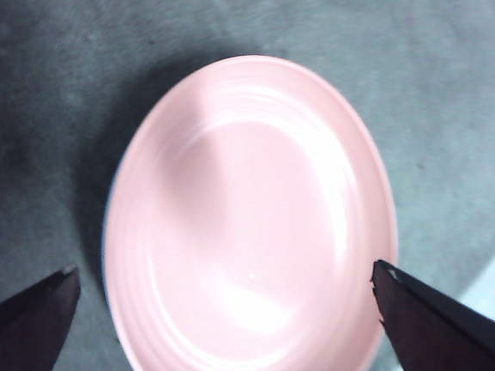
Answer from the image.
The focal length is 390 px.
Q1. So is the pink plate near (250, 216) left of the fingers, or right of them?
A1. right

Q2. How much farther forward along the gripper's axis is the pink plate near (250, 216) than the fingertips? (Unit: centimeters) Number only.
A2. 10.6

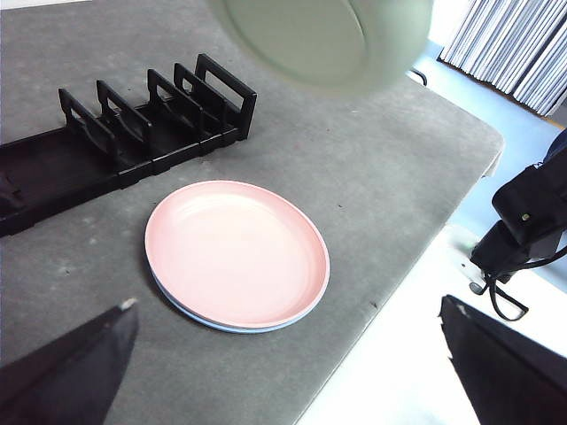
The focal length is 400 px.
Q3. So is the pink plate near (236, 256) left of the fingers, or right of them?
A3. left

Q4. How much farther forward along the gripper's axis is the pink plate near (236, 256) than the fingertips? (Unit: centimeters) Number only.
A4. 31.0

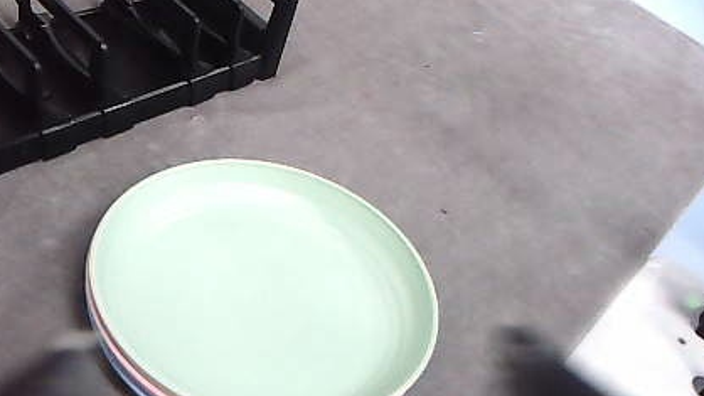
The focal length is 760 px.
Q5. So is the green plate near (263, 294) left of the fingers, or right of them?
A5. left

Q6. How much farther forward along the gripper's axis is the green plate near (263, 294) than the fingertips? (Unit: centimeters) Number only.
A6. 31.0

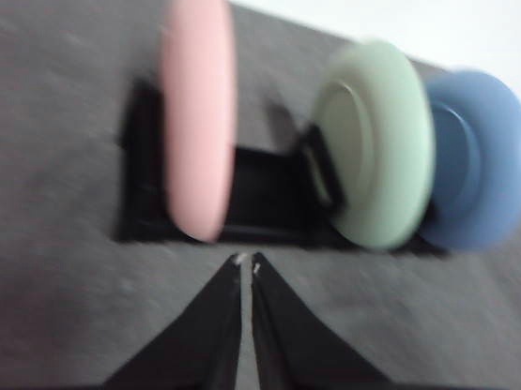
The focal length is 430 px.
Q7. So is the pink plate near (198, 57) left of the fingers, or right of them?
A7. left

Q8. How much farther forward along the gripper's axis is the pink plate near (198, 57) than the fingertips? (Unit: centimeters) Number only.
A8. 14.1

